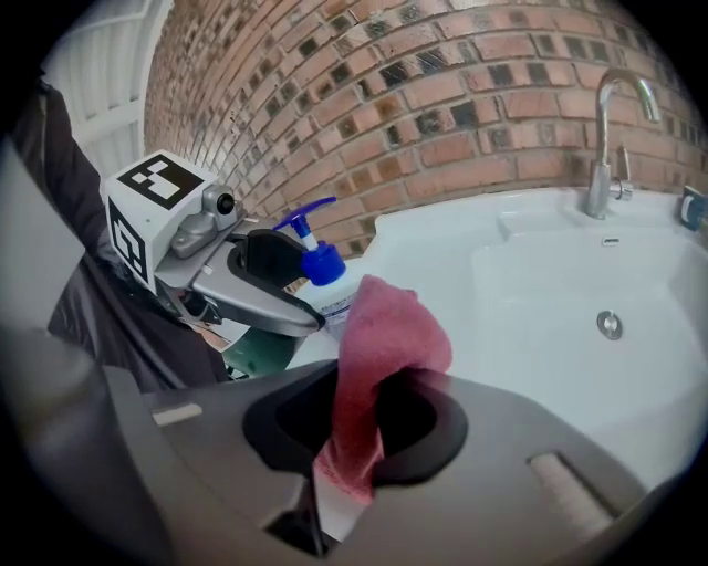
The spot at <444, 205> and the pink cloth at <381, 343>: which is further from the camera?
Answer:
the spot at <444, 205>
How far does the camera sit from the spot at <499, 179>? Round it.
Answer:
25 cm
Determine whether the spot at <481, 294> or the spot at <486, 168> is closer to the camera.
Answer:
the spot at <481, 294>
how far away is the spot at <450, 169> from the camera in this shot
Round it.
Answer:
29 cm
